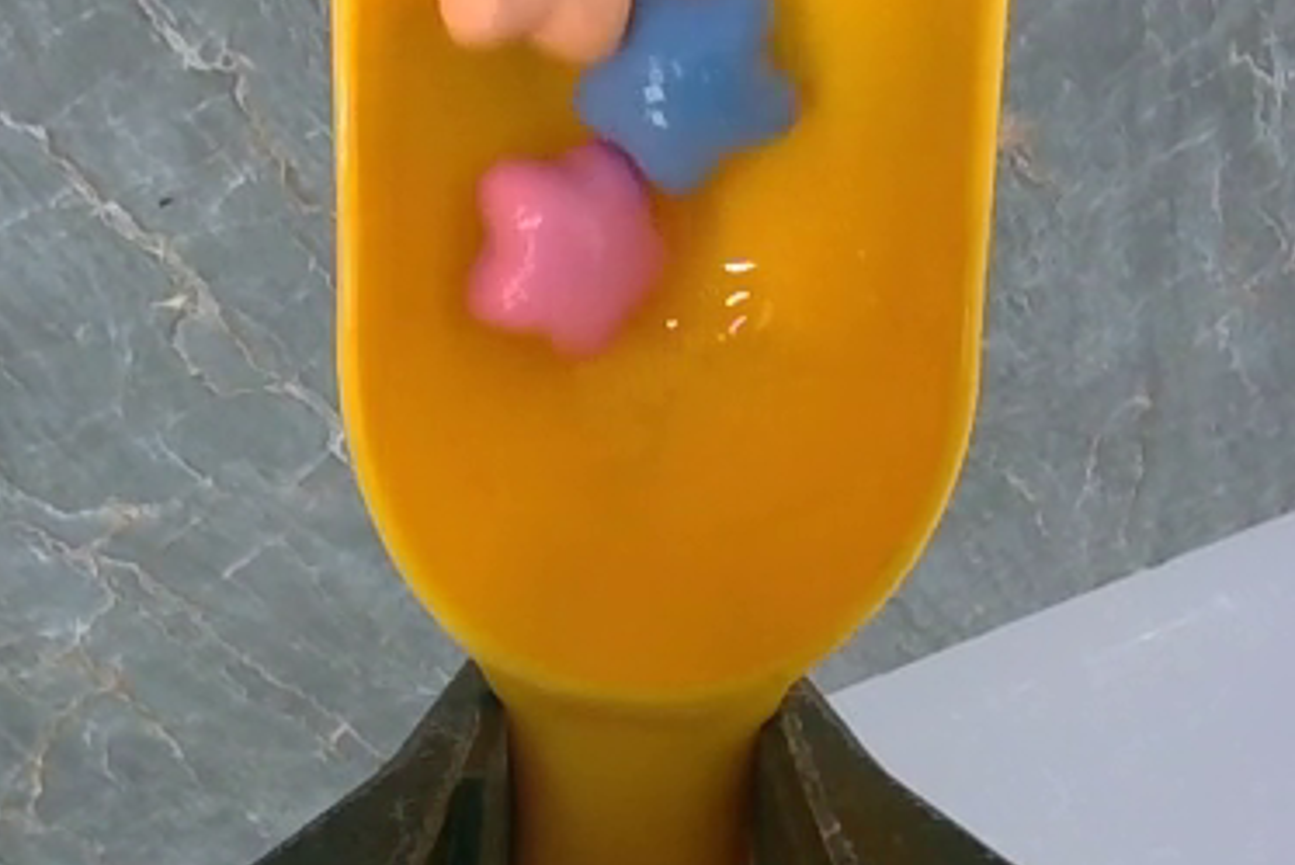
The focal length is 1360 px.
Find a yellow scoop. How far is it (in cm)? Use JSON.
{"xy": [644, 529], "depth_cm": 12.2}
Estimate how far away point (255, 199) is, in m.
0.31
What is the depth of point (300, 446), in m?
0.37
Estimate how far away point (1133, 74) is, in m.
0.37
